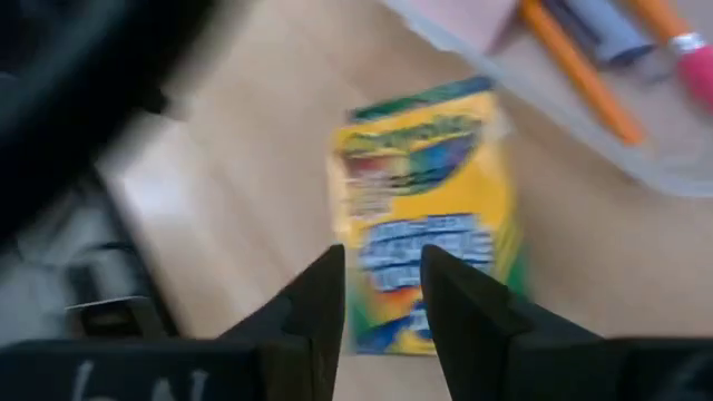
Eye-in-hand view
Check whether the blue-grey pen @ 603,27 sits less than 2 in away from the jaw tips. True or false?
false
